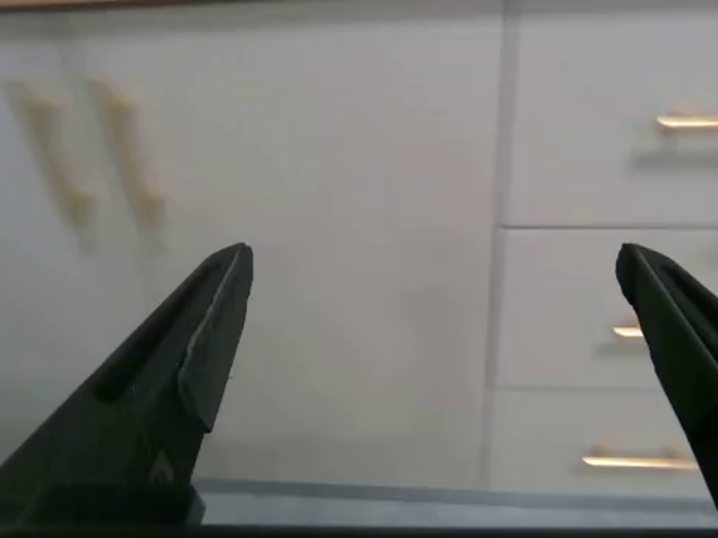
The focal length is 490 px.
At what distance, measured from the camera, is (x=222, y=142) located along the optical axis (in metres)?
0.561

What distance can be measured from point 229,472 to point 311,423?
0.210 metres

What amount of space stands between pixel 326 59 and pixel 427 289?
285 mm

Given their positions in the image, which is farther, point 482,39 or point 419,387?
point 419,387

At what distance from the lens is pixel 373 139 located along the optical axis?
52.7 cm

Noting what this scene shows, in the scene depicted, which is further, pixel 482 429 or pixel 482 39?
pixel 482 429

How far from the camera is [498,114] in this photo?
1.603ft

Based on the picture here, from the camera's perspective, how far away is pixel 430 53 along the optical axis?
0.476 m

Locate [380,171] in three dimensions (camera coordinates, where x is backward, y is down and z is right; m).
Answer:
(-0.542, -0.109, 0.025)

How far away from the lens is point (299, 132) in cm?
53.9

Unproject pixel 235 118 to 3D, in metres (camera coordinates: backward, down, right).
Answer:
(-0.545, -0.164, -0.133)

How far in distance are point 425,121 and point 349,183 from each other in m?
0.110

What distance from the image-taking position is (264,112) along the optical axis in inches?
21.11

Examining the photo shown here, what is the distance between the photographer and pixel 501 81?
1.555 feet

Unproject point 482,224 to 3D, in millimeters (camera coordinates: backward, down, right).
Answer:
(-548, -51, 142)

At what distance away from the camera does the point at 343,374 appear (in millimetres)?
695

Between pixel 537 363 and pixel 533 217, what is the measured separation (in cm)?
21.2

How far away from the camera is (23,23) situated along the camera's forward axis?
54.9 centimetres

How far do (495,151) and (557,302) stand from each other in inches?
8.08

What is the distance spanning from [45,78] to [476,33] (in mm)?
475

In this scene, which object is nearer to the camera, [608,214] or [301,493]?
[608,214]
